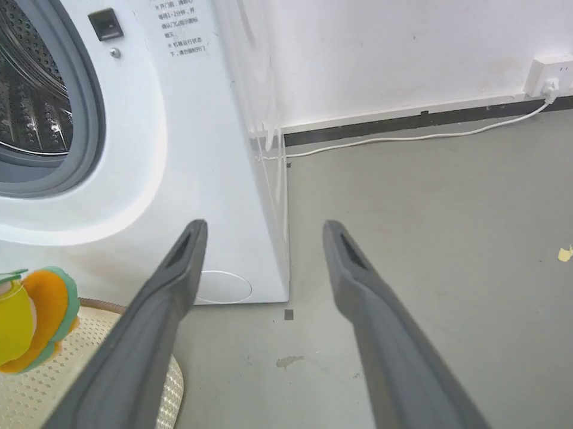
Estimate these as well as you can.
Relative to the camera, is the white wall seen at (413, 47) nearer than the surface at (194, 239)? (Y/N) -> N
